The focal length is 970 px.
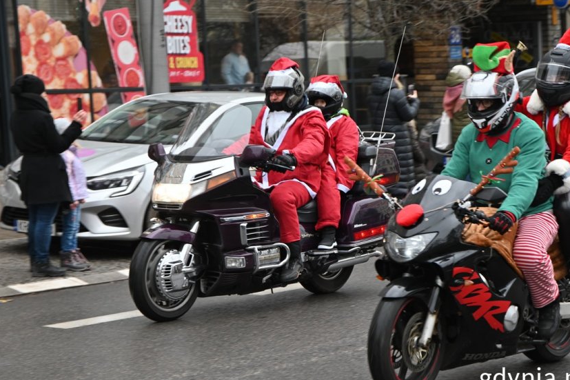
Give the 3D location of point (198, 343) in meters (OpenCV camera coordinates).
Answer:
(-0.56, 0.99, 6.25)

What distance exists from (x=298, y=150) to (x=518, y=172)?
6.79ft

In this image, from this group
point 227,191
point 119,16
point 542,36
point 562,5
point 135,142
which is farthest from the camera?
point 542,36

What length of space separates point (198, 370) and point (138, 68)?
454 inches

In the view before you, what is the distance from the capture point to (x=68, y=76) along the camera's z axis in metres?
15.7

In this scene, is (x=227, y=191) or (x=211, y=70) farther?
(x=211, y=70)

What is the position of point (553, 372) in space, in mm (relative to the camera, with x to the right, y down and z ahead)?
(1539, 1046, 5528)

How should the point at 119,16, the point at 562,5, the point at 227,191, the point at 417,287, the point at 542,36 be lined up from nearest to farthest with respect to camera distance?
the point at 417,287, the point at 227,191, the point at 119,16, the point at 562,5, the point at 542,36

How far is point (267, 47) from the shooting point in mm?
18263

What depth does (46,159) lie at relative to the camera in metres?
8.29

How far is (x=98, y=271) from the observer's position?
883cm

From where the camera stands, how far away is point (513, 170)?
186 inches

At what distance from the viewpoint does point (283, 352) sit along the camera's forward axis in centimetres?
604

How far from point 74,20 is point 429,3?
5745mm

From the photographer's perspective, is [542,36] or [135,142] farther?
[542,36]

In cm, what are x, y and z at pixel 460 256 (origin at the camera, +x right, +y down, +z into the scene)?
(87, 33, 477)

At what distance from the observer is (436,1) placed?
15.6m

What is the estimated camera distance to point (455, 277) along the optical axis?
187 inches

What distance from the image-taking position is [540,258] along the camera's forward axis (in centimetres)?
506

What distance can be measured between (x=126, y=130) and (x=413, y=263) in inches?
239

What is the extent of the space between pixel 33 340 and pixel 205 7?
11.8 metres

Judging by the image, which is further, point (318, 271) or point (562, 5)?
point (562, 5)

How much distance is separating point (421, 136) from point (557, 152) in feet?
26.3
